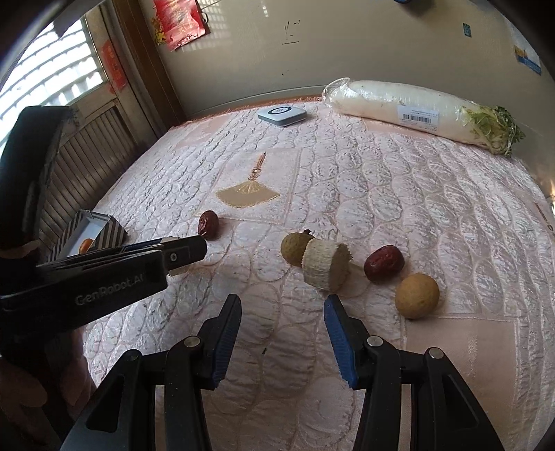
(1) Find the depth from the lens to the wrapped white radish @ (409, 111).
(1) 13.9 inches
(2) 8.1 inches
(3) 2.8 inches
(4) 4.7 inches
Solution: 2
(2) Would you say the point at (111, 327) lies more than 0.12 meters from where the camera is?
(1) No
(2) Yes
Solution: 2
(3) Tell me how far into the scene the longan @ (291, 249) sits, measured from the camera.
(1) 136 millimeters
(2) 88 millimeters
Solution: 1
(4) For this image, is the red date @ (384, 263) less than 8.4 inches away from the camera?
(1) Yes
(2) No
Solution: 1
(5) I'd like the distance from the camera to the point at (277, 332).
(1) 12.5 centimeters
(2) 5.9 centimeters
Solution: 1
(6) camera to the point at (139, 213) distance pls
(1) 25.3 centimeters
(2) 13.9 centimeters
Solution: 1
